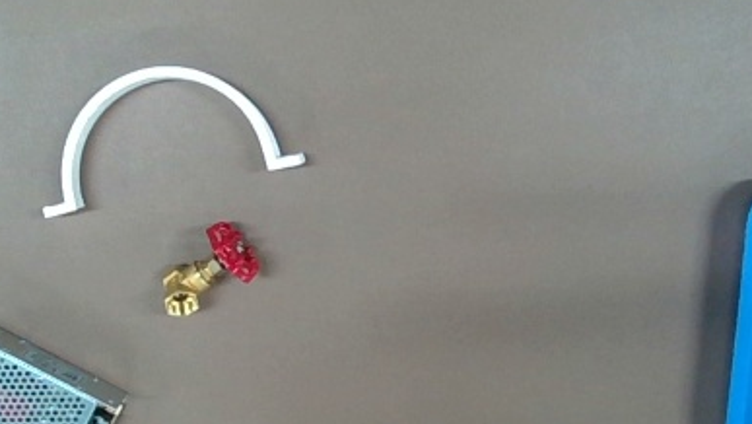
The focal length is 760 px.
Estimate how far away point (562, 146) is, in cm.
59.2
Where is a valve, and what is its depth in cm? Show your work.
Location: (234, 255)
Edges: (165, 289), (247, 244)
Size in pixels = √((247 - 165)² + (289 - 244)²) = 94 px
Actual size ≈ 7.1 cm
Depth = focal length × actual size / size in pixels = 760 × 7.1 / 94 = 57.4 cm
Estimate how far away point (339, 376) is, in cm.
61.5
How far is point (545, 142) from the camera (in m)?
0.591
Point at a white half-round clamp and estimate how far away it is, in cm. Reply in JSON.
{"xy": [152, 74], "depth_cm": 56.0}
